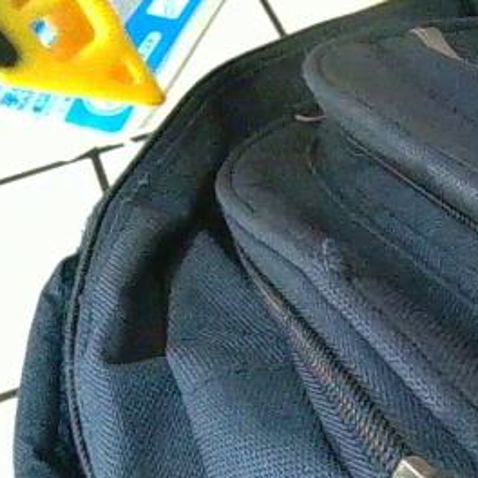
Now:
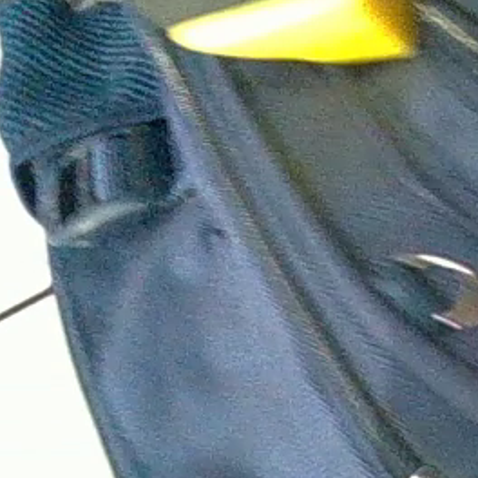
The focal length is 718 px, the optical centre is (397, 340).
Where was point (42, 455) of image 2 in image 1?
hidden
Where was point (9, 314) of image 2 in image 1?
hidden
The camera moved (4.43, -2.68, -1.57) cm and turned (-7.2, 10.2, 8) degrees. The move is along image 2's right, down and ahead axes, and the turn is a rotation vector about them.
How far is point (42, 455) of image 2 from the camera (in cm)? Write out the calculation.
Match in image 1: hidden, so can't triangulate
Estimated depth ≈ 24.9 cm
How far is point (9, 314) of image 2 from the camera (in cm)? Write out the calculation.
Match in image 1: hidden, so can't triangulate
Estimated depth ≈ 26.7 cm
